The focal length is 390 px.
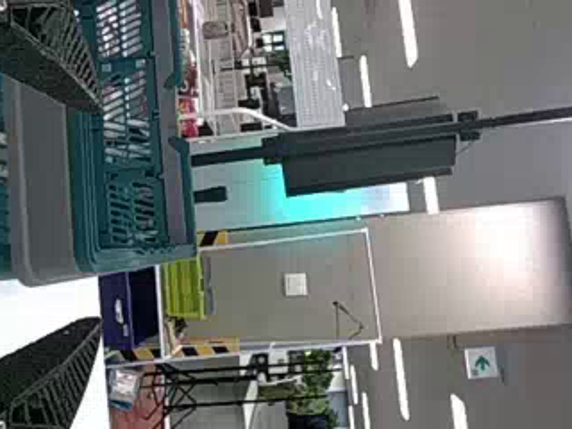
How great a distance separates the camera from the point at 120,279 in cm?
176.6

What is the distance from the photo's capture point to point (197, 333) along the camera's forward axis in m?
2.29

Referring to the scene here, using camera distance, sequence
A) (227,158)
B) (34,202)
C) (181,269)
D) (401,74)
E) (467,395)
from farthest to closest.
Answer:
(401,74) → (467,395) → (181,269) → (227,158) → (34,202)

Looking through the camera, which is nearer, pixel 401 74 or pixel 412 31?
pixel 412 31

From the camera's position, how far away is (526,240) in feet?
7.46

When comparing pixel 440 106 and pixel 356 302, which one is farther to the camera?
pixel 356 302

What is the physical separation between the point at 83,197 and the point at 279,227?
2.07 meters

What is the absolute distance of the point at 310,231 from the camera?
7.532ft

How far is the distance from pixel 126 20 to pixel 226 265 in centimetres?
183.3

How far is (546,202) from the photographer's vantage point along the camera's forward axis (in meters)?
2.29

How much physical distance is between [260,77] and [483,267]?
854.4 cm

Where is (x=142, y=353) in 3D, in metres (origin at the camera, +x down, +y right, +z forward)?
(0.821, -0.855, 2.241)

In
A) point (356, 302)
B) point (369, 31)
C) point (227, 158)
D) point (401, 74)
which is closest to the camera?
point (227, 158)

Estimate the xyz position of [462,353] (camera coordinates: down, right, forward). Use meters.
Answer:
(1.365, 1.723, 3.931)

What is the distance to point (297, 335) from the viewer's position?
225.6 cm

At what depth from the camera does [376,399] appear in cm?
698.0

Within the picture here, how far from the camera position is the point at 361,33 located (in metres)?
6.84

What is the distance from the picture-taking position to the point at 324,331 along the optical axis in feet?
7.39

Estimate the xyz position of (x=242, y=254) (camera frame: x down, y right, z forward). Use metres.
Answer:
(0.241, -0.268, 2.321)

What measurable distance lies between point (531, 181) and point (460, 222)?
71.4 cm

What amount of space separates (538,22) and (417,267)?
1622 mm

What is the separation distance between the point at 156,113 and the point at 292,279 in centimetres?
181.6

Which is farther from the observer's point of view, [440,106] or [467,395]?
[467,395]
